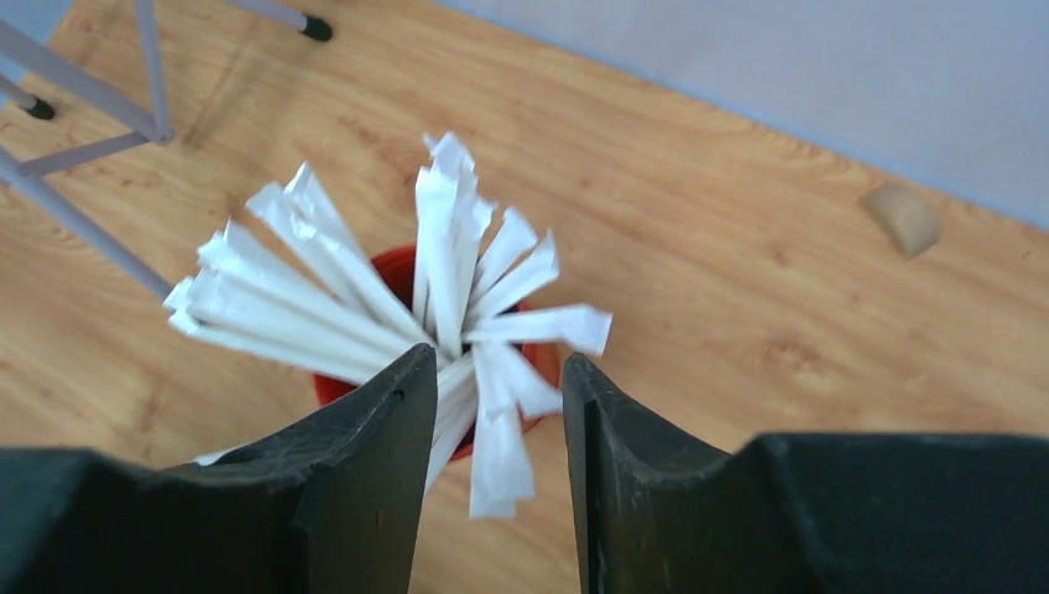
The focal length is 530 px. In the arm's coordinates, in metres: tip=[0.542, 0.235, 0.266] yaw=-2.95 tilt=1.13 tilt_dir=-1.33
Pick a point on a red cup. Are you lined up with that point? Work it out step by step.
Red cup: pixel (395, 262)
Where the gripper would land, going straight down: (523, 377)
Gap right in the image: about -0.065 m
Gap up in the image: about 0.059 m
Image right, in the arm's axes = (cos(yaw), sin(yaw)) = (cos(-2.95), sin(-2.95)) = (-0.982, -0.190)
Image up, in the arm's axes = (-sin(yaw), cos(yaw)) = (0.190, -0.982)
Move = gap right * image right + gap up * image up = -0.065 * (-0.982, -0.190) + 0.059 * (0.190, -0.982) = (0.075, -0.046) m
New position = tip + move = (0.542, 0.235) + (0.075, -0.046) = (0.617, 0.189) m
Length of the move = sqrt(0.075^2 + (-0.046)^2) = 0.088 m
Lined up (within 0.02 m)? 0.088 >= 0.02, so no
